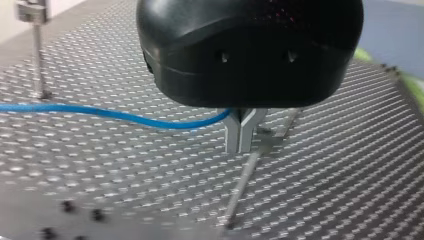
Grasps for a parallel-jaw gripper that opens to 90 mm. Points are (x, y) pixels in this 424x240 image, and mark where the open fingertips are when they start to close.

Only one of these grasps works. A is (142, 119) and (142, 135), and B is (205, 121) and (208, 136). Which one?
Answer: B

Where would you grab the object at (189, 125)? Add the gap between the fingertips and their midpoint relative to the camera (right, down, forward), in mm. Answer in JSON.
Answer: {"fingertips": [[178, 119], [184, 141]], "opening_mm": 46, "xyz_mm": [-47, 1, 421]}

